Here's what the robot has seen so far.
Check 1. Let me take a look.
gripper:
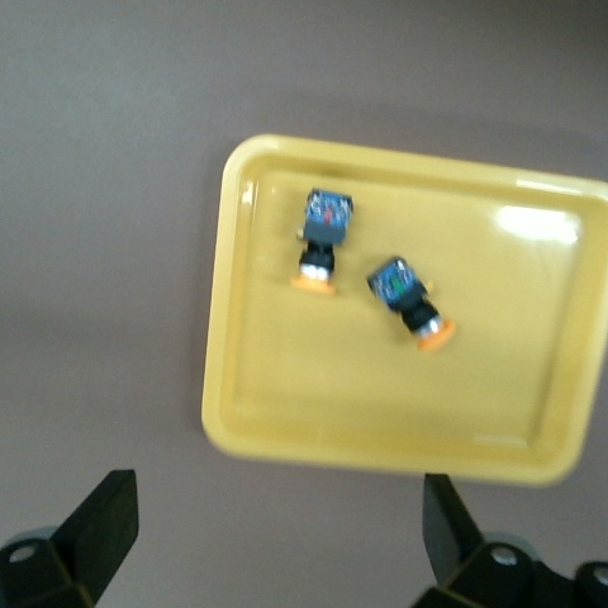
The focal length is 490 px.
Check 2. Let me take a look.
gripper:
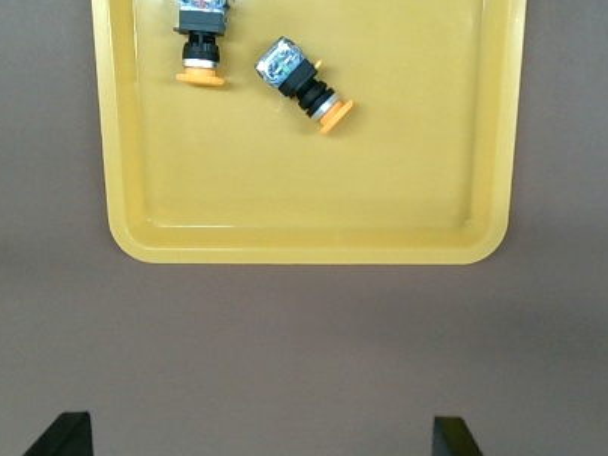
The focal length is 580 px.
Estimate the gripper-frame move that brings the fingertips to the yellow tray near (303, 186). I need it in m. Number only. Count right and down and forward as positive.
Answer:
+0.01, -0.05, +0.35
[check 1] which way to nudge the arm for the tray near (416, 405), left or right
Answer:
right
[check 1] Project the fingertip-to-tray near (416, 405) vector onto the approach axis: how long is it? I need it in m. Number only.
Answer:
0.28
